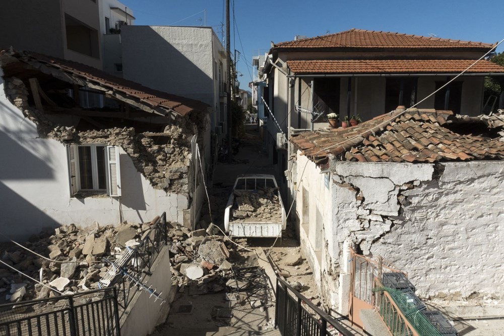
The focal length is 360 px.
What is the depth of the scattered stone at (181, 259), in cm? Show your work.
Edges: (174, 259), (188, 259)
Physical size ≈ 36.2 cm
Size in pixels = 188 - 174 = 14 px
Distance from the camera = focal length · physical size / size in pixels = 360 · 36.2 / 14 = 930.9 cm
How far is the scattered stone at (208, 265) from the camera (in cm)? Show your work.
Edges: (200, 262), (213, 268)
Physical size ≈ 33.3 cm
Size in pixels = √((213 - 200)² + (268 - 262)²) = 14 px
Distance from the camera = focal length · physical size / size in pixels = 360 · 33.3 / 14 = 856.3 cm
